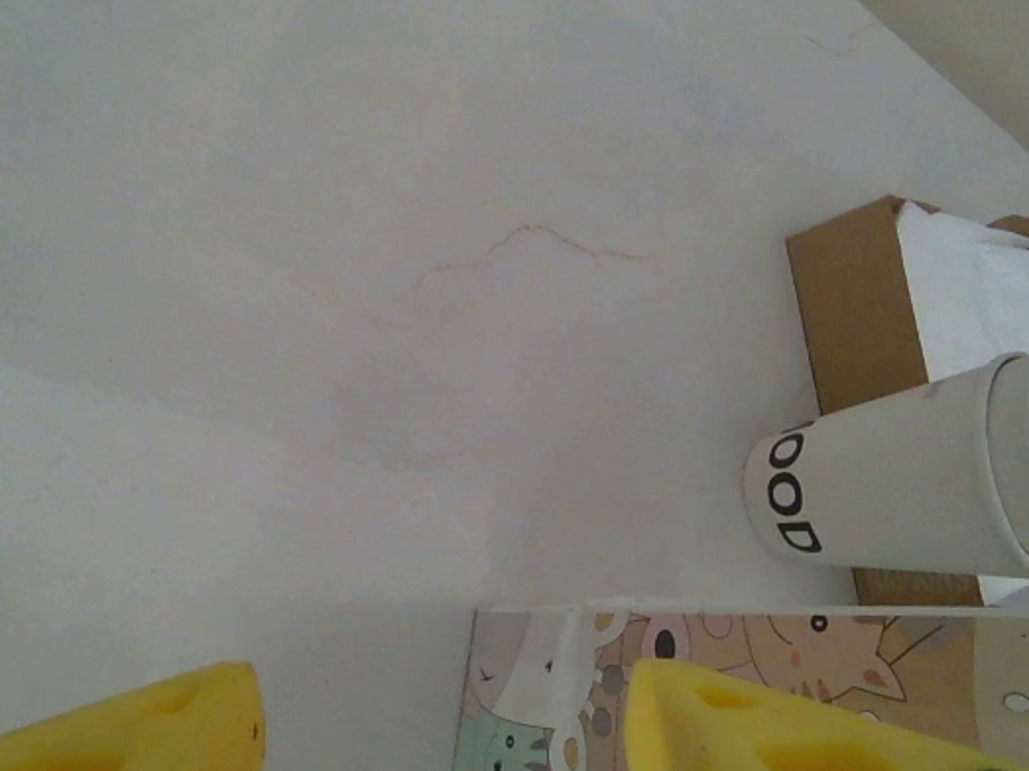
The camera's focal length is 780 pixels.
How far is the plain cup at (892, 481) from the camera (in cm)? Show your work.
Real size ≈ 10.3 cm
Edge pixels: (746, 499), (991, 470)
Size in pixels = sqrt((991 - 746)^2 + (499 - 470)^2) = 247 px
Distance = focal length * real size / size in pixels = 780 * 10.3 / 247 = 32.5 cm
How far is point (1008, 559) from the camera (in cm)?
27.1
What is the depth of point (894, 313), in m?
0.37
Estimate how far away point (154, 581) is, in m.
0.22
